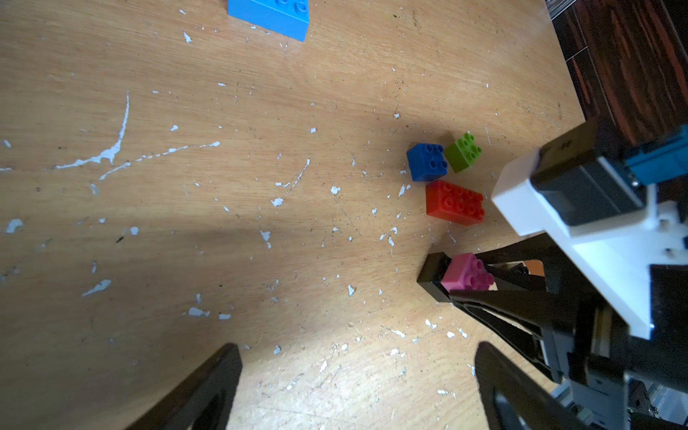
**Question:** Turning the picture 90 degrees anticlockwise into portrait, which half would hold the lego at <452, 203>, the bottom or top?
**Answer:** Top

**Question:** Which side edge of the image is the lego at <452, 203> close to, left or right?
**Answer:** Right

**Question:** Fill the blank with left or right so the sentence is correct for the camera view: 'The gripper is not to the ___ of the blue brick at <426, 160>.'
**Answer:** Right

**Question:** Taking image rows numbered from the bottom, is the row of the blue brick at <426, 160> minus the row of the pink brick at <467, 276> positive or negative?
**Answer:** Positive

